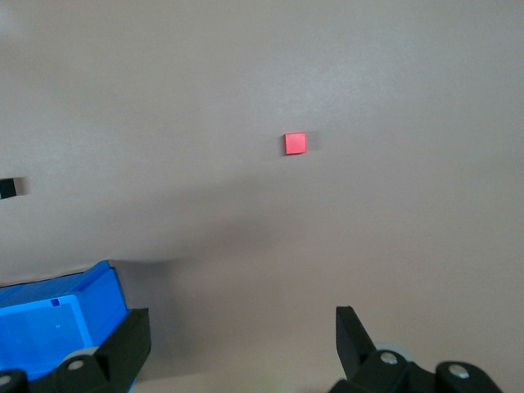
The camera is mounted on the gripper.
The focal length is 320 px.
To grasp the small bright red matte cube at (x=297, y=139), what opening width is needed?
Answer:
approx. 3.7 centimeters
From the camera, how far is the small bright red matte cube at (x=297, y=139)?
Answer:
approx. 55.5 centimeters
